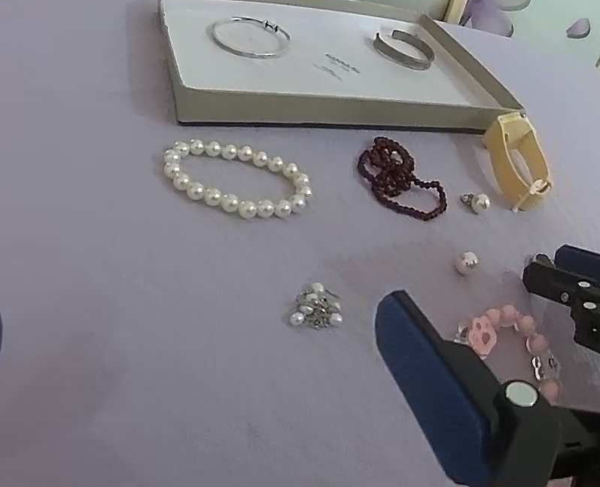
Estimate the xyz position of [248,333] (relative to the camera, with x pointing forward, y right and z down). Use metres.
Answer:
(0.196, -0.021, 0.039)

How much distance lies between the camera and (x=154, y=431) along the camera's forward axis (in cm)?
15.7

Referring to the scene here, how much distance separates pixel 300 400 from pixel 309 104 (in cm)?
18.4

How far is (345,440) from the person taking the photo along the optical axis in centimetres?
17.7

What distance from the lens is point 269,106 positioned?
0.279m

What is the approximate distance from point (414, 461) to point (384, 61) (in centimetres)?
35.0

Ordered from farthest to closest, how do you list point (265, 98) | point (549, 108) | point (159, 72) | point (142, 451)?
point (549, 108), point (159, 72), point (265, 98), point (142, 451)

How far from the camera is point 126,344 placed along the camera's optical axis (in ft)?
0.576

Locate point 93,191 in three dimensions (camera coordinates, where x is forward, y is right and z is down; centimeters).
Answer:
(22.0, -10.6, -2.5)

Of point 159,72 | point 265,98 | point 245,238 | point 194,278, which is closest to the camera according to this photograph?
point 194,278

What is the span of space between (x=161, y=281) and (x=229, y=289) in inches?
1.22

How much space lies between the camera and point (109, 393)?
0.160m

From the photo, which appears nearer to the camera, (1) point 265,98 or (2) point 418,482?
(2) point 418,482

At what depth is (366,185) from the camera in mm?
282

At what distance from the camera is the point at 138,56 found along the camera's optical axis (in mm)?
313

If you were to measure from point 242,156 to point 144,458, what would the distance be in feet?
0.568

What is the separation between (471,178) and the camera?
0.321 meters

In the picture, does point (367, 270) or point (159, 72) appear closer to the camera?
point (367, 270)

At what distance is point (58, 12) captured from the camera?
1.096ft

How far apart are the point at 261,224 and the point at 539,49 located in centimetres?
64.1

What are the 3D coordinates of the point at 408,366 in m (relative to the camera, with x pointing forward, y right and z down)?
(0.104, 0.026, 0.029)

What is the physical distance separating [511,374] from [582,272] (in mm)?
95

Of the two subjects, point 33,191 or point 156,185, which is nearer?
point 33,191
